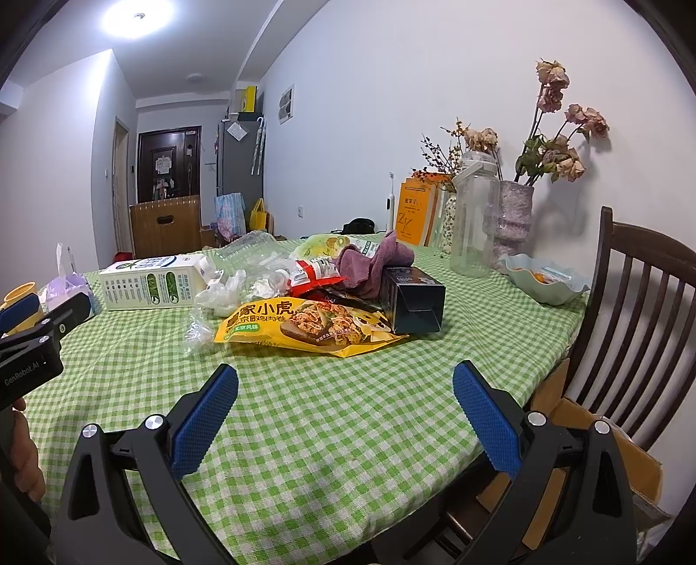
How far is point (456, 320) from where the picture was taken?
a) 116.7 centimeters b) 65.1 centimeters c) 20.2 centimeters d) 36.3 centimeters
d
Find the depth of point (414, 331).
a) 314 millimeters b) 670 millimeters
a
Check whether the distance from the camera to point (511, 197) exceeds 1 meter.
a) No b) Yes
a
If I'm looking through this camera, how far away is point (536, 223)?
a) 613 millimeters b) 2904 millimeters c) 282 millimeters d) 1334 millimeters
a
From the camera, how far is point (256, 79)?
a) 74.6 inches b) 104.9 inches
b
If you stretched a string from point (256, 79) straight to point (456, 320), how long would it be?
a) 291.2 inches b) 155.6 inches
b
